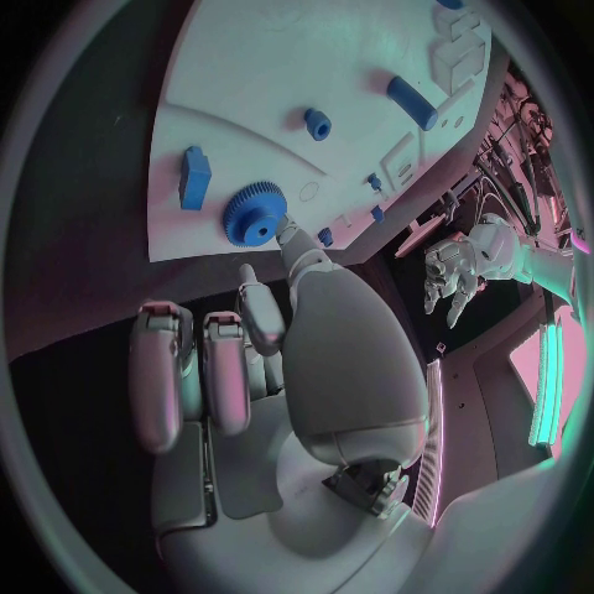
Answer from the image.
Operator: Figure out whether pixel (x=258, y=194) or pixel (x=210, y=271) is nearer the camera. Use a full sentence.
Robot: Between pixel (x=258, y=194) and pixel (x=210, y=271), the nearer to the camera turns out to be pixel (x=258, y=194).
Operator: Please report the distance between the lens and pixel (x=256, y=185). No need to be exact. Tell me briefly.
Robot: Along the camera's viewing axis, pixel (x=256, y=185) is 12 centimetres out.
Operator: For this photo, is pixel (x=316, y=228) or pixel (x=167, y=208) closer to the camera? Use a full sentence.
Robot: Of pixel (x=316, y=228) and pixel (x=167, y=208), nearest the camera position is pixel (x=167, y=208).
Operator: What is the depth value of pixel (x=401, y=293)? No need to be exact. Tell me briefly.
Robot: The distance from the camera to pixel (x=401, y=293) is 218 centimetres.
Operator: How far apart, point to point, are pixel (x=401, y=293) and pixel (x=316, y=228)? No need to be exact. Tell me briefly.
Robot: The 3D distance between pixel (x=401, y=293) and pixel (x=316, y=228) comes to 252 centimetres.
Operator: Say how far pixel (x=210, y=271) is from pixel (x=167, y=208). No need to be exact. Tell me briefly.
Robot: The Euclidean distance from pixel (x=210, y=271) to pixel (x=167, y=208) measures 10 centimetres.
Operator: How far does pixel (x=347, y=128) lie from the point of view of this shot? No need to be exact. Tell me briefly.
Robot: The depth at pixel (x=347, y=128) is 10 centimetres.
